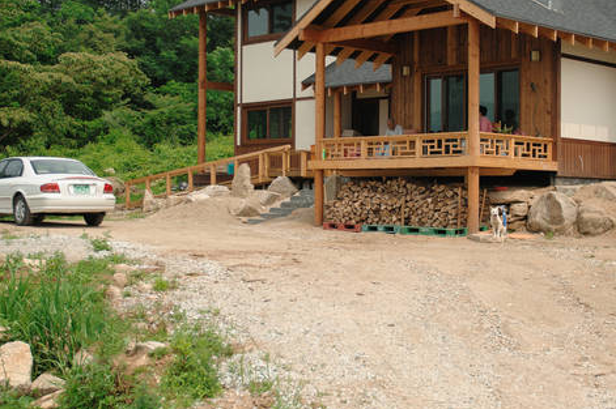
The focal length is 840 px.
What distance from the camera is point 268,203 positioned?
22476 millimetres

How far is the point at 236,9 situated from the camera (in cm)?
2942

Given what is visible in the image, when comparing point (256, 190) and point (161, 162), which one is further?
point (161, 162)

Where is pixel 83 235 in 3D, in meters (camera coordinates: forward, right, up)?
(14.46, -3.85, -0.53)

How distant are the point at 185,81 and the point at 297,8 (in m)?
18.2

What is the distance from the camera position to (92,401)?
6544mm

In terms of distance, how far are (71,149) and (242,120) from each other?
9.73 metres

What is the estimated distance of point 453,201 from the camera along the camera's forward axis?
58.2ft

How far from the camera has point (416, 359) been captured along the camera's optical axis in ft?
26.2

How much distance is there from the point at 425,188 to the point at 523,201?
218 centimetres

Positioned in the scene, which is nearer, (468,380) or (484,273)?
(468,380)

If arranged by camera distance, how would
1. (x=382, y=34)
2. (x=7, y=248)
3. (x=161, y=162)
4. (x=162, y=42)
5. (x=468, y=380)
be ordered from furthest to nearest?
1. (x=162, y=42)
2. (x=161, y=162)
3. (x=382, y=34)
4. (x=7, y=248)
5. (x=468, y=380)

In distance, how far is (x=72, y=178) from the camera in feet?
58.5

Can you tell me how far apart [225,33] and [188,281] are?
128 ft

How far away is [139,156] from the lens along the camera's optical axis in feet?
116

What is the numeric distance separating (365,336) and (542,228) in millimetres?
9152

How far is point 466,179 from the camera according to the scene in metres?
18.3

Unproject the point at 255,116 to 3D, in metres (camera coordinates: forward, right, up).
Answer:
(29.34, -1.82, 3.08)

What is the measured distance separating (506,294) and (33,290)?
576 centimetres

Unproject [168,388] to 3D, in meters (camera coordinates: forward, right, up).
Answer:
(6.75, -1.12, -1.47)

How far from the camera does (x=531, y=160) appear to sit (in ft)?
58.1

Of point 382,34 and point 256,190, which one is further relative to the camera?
point 256,190

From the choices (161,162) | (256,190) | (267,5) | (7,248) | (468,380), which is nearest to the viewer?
(468,380)
